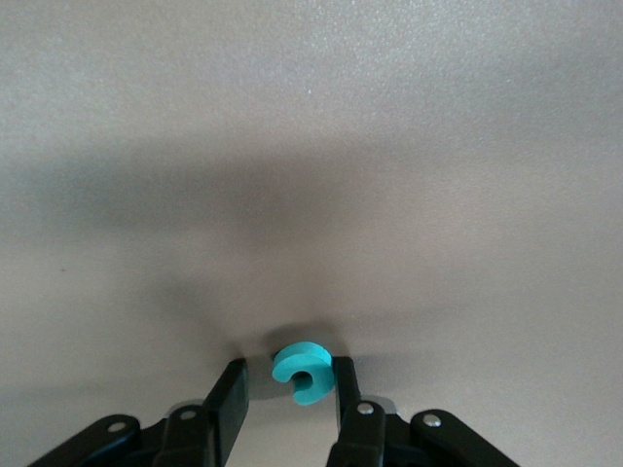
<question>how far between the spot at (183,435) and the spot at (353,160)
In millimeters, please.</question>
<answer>97 millimeters</answer>
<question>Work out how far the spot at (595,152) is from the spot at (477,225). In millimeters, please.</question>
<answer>46 millimeters</answer>
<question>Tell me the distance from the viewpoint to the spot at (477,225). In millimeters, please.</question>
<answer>137 millimeters</answer>
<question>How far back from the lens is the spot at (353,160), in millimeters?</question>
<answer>128 millimeters</answer>
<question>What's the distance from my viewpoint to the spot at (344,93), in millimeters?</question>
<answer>121 millimeters</answer>
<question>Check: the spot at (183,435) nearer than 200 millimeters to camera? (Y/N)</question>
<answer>Y</answer>
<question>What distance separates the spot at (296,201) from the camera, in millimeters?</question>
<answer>132 millimeters</answer>
